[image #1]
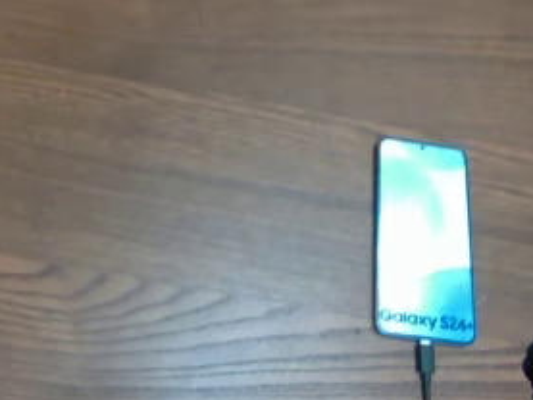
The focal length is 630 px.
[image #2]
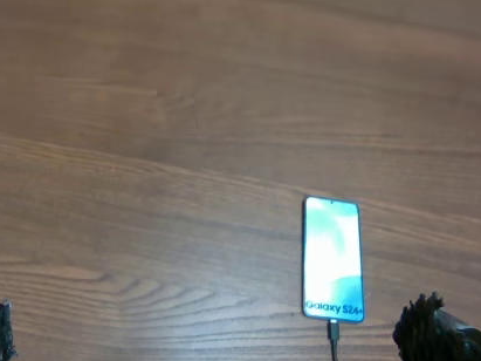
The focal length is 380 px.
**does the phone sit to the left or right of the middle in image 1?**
Right

